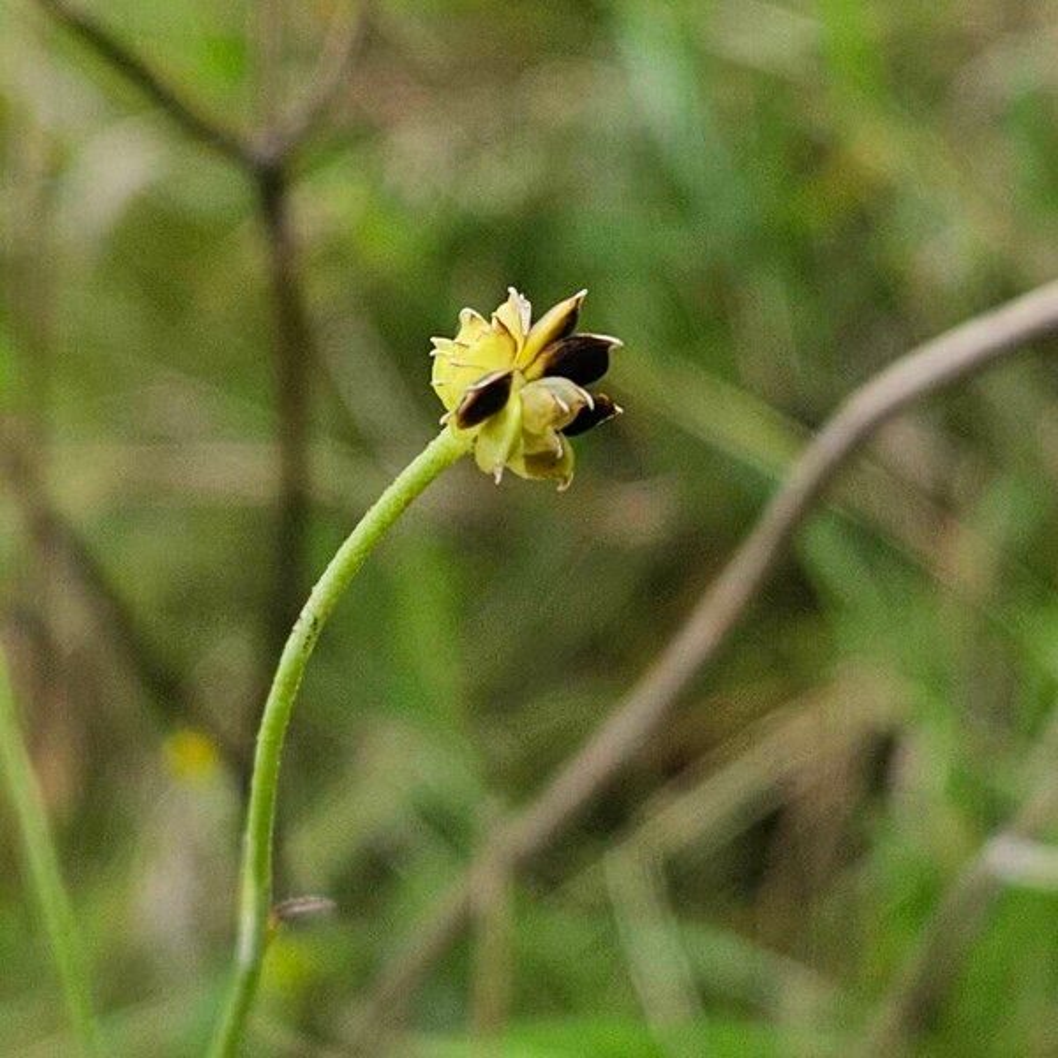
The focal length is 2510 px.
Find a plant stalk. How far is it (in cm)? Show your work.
Pixel: (279, 727)
Edge pixels: (210, 1050), (438, 436)
Span in pixels = √((438 - 210)² + (1050 - 436)²) = 655 px
Physical span ≈ 2.6 cm
Depth = focal length · physical span / span in pixels = 2510 · 2.6 / 655 = 10.0 cm
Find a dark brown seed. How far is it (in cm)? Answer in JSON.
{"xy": [579, 358], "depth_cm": 9.6}
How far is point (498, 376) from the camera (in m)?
0.093
